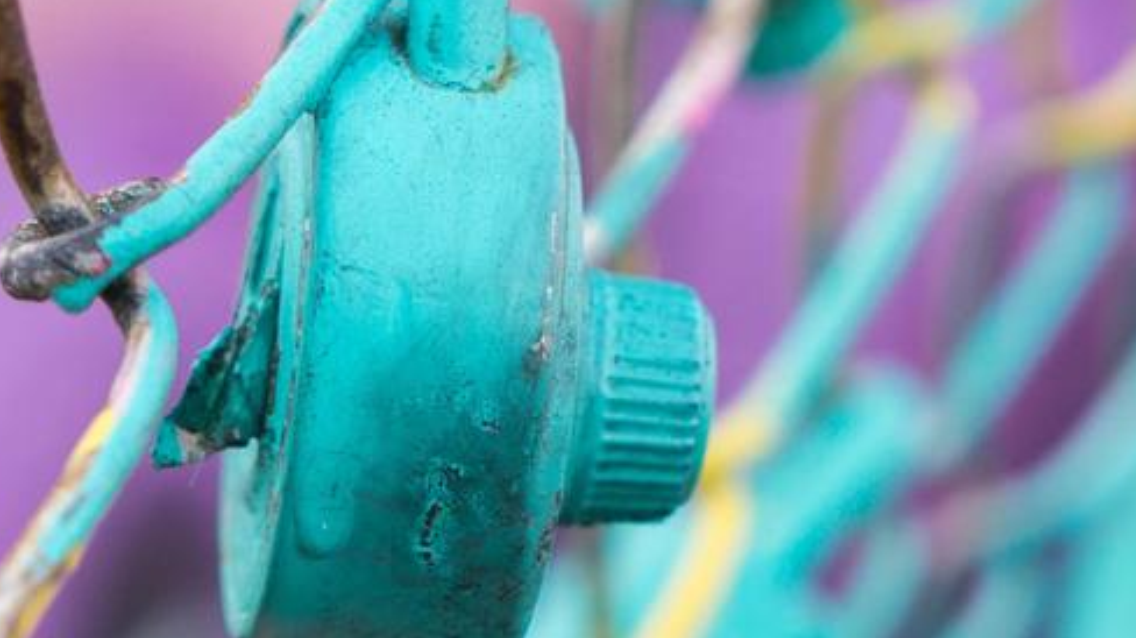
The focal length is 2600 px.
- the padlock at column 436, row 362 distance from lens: 0.181 metres.
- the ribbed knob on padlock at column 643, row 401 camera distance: 0.206 metres.
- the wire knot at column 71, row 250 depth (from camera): 0.175 metres.
